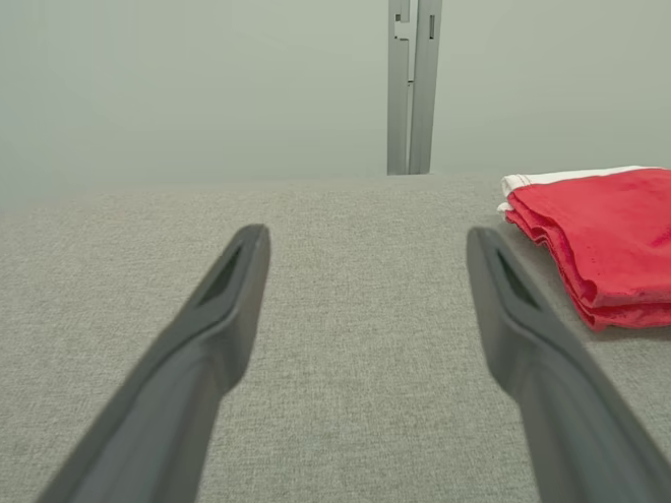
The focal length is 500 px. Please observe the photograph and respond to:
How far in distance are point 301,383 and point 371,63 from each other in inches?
24.04

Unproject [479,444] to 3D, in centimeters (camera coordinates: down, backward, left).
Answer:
(9.4, -24.5, -7.0)

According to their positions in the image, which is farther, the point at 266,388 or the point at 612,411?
the point at 266,388

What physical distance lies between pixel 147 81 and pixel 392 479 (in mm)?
719

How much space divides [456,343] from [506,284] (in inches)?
8.37

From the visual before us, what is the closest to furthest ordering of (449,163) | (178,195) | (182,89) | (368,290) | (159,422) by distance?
(159,422), (368,290), (178,195), (182,89), (449,163)

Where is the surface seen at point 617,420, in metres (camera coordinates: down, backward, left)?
(0.022, -0.066, -0.038)

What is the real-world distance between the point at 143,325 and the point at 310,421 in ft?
0.438

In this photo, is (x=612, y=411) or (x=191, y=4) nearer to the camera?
(x=612, y=411)

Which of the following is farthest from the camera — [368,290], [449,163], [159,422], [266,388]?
[449,163]

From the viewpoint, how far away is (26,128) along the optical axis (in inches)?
31.27

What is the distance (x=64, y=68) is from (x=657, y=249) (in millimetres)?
810

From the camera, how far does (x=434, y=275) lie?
35.2 centimetres

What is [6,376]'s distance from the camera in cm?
29.6

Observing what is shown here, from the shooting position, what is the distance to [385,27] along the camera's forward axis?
73.2 cm

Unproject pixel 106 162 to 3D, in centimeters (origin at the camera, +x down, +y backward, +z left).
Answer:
(-15.1, -82.9, 38.2)

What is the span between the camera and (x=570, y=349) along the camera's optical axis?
0.253 feet

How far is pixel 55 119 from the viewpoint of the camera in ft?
2.582

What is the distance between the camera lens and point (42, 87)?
760 mm

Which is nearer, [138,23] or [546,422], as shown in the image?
[546,422]

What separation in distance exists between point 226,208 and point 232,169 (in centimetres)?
39.4

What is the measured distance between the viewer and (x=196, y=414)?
0.072 meters

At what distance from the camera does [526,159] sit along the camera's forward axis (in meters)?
0.851
